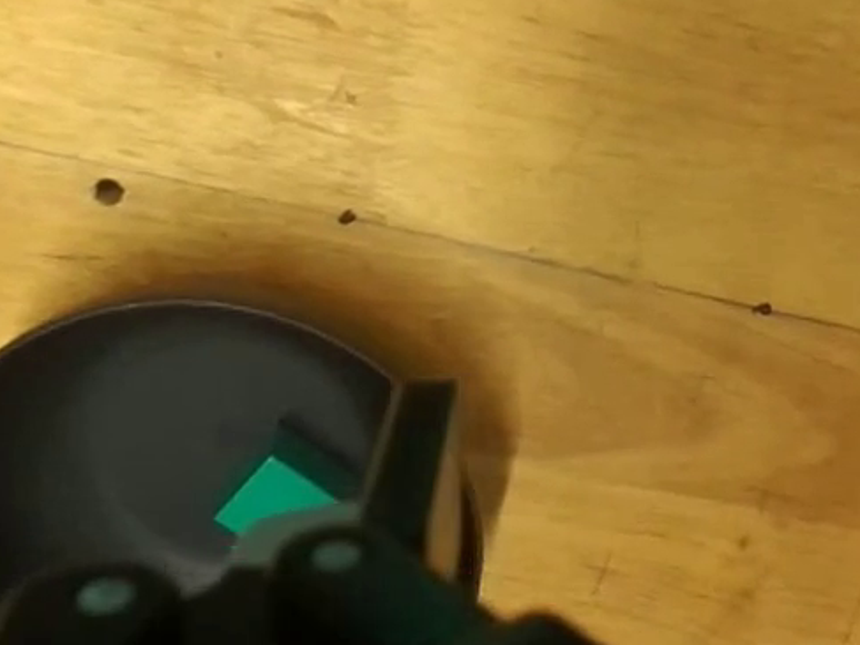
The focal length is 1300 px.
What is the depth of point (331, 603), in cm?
10.8
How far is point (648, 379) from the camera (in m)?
0.450
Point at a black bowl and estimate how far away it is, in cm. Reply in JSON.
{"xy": [66, 424], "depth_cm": 43.0}
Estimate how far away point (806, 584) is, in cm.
47.9
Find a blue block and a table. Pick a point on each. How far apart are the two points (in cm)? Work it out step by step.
Blue block: at (276, 493), depth: about 42.4 cm
Table: at (664, 91), depth: about 41.9 cm
Offset across the image: about 18.2 cm
Depth offset = 42.4 - 41.9 = 0.5 cm
Total distance = sqrt(offset across the image^2 + depth offset^2) = sqrt(18.2^2 + 0.5^2) = 18.2 cm
